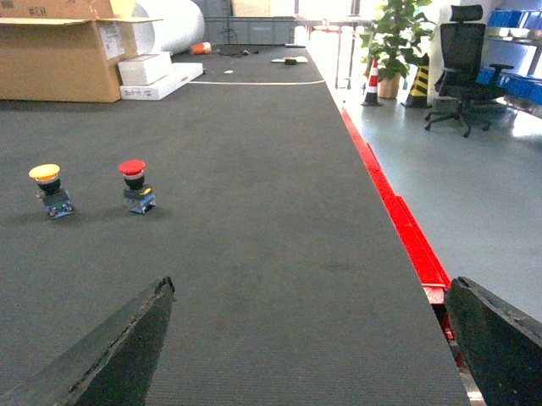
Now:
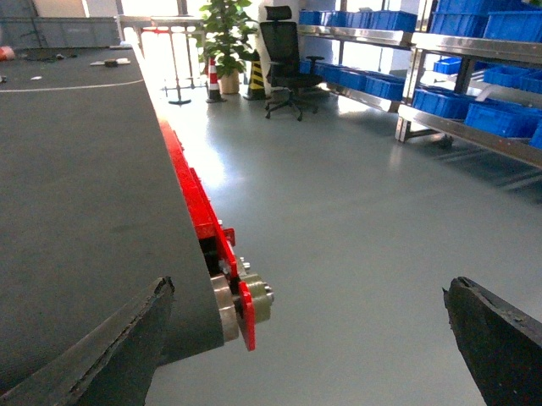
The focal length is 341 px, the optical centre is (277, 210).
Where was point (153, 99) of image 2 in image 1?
[337, 103]
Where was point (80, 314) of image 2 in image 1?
[303, 382]
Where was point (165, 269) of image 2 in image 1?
[397, 344]
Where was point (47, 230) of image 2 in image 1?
[255, 247]
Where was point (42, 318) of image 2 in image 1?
[263, 373]
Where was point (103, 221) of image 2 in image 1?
[311, 249]
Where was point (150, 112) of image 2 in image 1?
[337, 117]
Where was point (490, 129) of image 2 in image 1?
out of view
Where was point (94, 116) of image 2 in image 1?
[282, 116]
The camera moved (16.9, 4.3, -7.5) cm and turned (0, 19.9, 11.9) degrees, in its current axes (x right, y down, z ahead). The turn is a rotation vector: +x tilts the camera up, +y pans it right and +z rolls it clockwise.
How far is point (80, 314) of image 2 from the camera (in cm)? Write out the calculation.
Match in image 1: (303, 382)
Lens distortion: small
Corrected for the turn = (303, 382) rotated by (0, -19.9, -11.9) degrees = (220, 388)
Disparity in x = 220 - 80 = 140 px
Pixels from centre = 220 - 277 = -57 px
Depth = (focal length * move right - pixels from centre * move ahead) / disparity = (341 * 16.9 - (-57) * (-7.5)) / 140 = (5762.9 - 427.5) / 140 = 5335.4 / 140 = 38.1 cm
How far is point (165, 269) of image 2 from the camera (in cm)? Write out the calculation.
Match in image 1: (397, 344)
Lens distortion: small
Corrected for the turn = (397, 344) rotated by (0, -19.9, -11.9) degrees = (298, 321)
Disparity in x = 298 - 165 = 133 px
Pixels from centre = 298 - 277 = 21 px
Depth = (focal length * move right - pixels from centre * move ahead) / disparity = (341 * 16.9 - 21 * (-7.5)) / 133 = (5762.9 - (-157.5)) / 133 = 5920.4 / 133 = 44.5 cm
